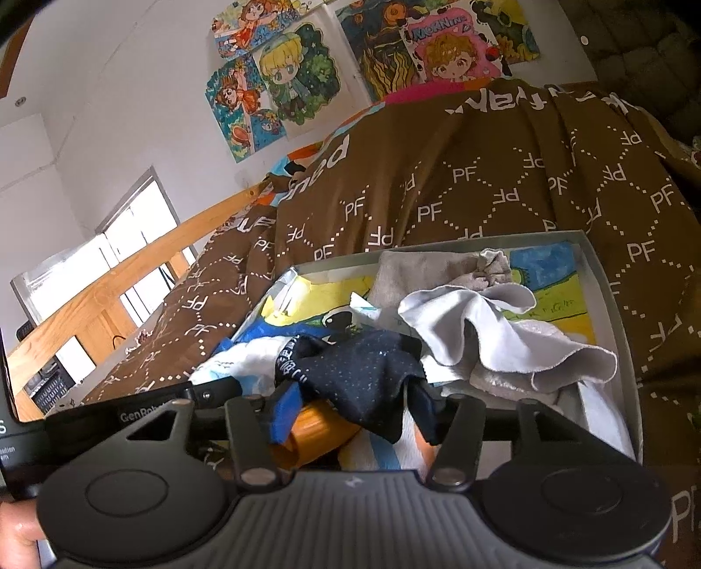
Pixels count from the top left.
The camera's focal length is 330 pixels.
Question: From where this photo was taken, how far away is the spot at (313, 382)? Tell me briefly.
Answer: 13.5 cm.

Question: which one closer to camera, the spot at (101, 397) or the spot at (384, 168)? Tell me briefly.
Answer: The spot at (101, 397), I think.

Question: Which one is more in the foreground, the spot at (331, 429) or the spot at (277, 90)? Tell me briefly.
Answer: Closer: the spot at (331, 429)

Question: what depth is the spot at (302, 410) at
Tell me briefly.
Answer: Maybe 15.3 cm.

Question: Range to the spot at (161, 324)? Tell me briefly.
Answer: 43.1 cm from the camera.

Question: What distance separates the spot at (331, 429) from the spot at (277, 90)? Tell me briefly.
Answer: Around 108.0 cm.

